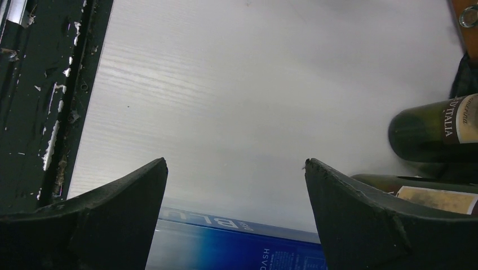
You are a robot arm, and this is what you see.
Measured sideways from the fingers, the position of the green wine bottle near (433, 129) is 22.3cm right.
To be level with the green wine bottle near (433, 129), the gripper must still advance 9.7cm.
